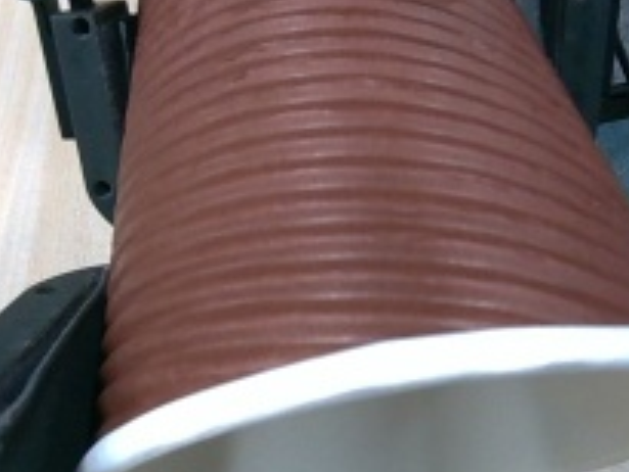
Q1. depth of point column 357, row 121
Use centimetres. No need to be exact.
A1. Its depth is about 7 centimetres.

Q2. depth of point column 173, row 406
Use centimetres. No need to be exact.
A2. Its depth is about 6 centimetres.

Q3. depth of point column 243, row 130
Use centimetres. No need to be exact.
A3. Its depth is about 7 centimetres.

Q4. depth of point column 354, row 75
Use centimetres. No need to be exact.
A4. Its depth is about 7 centimetres.

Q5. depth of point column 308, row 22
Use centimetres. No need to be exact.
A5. Its depth is about 8 centimetres.

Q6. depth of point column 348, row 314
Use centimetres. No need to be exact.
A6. Its depth is about 6 centimetres.

